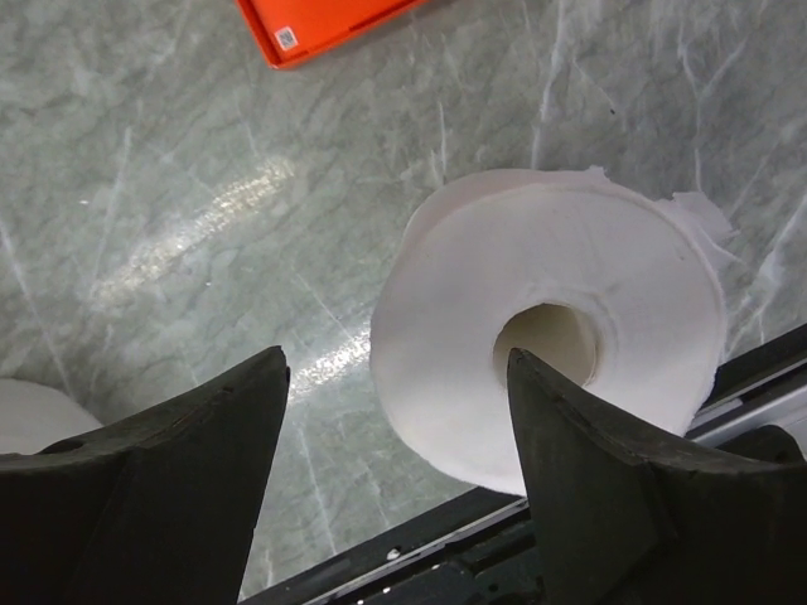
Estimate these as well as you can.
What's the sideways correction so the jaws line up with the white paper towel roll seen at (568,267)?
51 mm right

